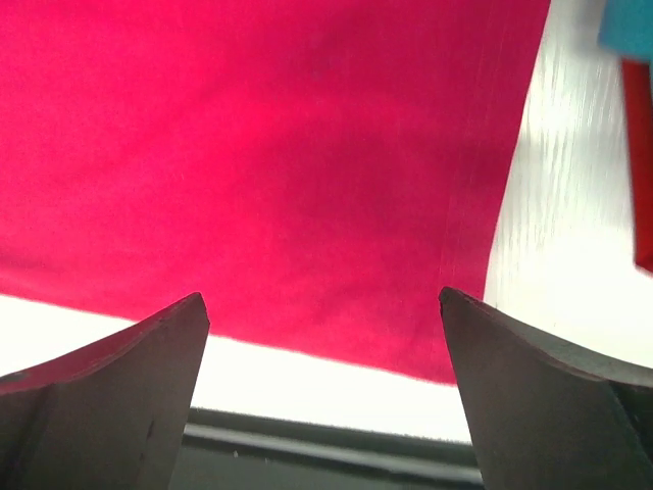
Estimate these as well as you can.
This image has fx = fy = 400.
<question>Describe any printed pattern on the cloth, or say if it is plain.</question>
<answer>Plain, with no printed pattern</answer>
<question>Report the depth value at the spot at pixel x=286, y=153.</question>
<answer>about 19.8 cm</answer>
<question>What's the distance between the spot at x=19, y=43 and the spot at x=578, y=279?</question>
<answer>about 31.7 cm</answer>
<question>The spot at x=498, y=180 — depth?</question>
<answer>about 17.6 cm</answer>
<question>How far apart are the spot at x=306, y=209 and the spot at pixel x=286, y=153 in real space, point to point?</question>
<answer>about 3.0 cm</answer>
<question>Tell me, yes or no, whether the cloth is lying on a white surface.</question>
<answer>Yes, it is.</answer>
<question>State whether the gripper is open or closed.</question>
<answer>The gripper is open.</answer>
